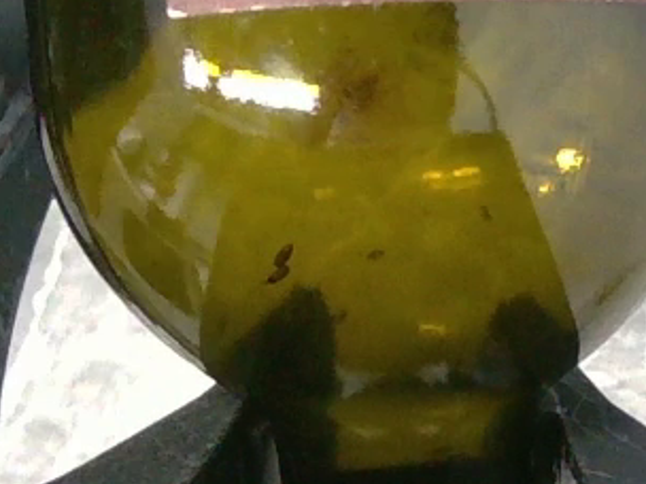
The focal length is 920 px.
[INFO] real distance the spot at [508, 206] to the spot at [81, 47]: 44 mm
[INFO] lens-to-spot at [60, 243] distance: 449 mm
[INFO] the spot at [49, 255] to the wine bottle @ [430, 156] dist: 391 mm
